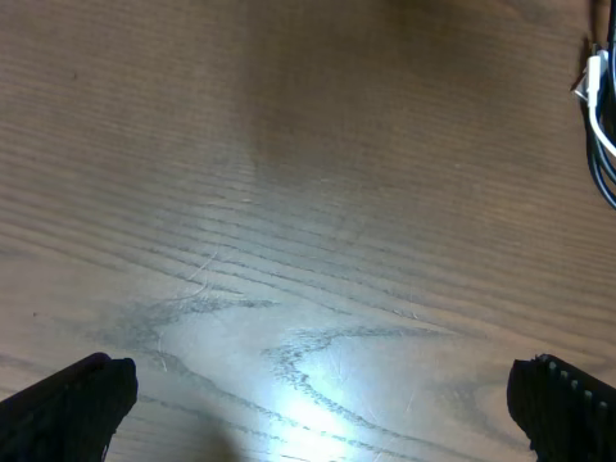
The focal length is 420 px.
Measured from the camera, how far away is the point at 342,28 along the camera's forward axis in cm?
22.0

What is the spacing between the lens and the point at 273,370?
0.829ft

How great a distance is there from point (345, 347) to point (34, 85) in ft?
0.74

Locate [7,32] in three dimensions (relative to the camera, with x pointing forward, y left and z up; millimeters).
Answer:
(221, 156, 103)

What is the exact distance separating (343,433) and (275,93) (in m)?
0.21

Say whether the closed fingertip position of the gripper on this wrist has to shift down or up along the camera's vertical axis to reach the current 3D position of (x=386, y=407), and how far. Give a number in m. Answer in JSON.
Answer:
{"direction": "down", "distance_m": 0.076}

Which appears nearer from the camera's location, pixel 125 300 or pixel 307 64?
pixel 307 64

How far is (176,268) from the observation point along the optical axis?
0.794 feet

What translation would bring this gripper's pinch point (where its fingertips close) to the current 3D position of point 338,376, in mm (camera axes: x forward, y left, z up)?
(158, -16, -55)

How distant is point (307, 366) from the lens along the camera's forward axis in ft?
0.83

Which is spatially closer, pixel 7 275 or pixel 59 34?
pixel 59 34

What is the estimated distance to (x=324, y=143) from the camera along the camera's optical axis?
23.0cm

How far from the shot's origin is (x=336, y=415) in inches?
10.15

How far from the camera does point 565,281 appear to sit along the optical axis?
0.24 meters

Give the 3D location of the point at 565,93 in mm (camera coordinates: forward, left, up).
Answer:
(224, -143, 77)

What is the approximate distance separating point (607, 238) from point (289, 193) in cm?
18.9

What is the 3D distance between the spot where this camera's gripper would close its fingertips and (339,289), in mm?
149

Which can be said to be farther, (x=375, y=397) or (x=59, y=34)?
(x=375, y=397)

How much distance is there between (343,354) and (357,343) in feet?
0.04

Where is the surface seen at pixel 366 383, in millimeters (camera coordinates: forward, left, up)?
(254, -36, -93)

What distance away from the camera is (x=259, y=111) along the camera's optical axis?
0.23 metres

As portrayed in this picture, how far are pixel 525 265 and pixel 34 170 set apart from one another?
0.28m

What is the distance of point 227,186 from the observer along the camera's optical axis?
0.23 m

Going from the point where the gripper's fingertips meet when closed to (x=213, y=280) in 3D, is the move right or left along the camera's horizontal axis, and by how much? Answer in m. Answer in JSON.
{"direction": "left", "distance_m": 0.057}

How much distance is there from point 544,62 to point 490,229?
0.313ft
